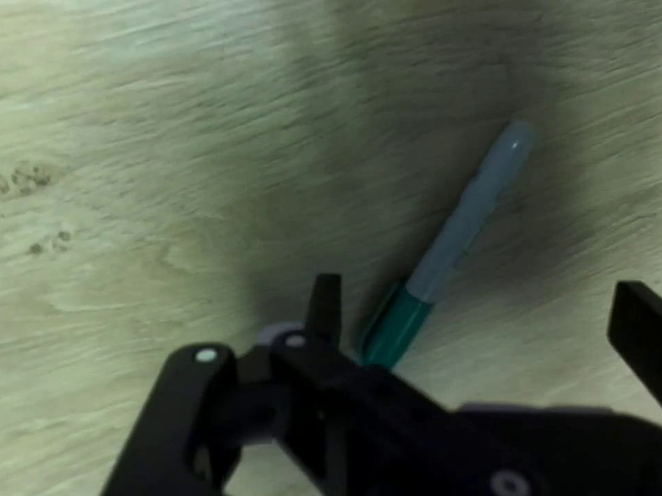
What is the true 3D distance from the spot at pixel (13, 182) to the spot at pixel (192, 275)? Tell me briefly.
~2.8 in
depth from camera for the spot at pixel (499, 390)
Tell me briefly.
It's 11.2 in away.
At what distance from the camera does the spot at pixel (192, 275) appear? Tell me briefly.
Approximately 8.8 in.
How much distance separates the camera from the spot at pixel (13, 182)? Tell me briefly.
The depth is 7.6 in.
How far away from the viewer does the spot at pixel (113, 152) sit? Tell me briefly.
Its depth is about 7.7 in.
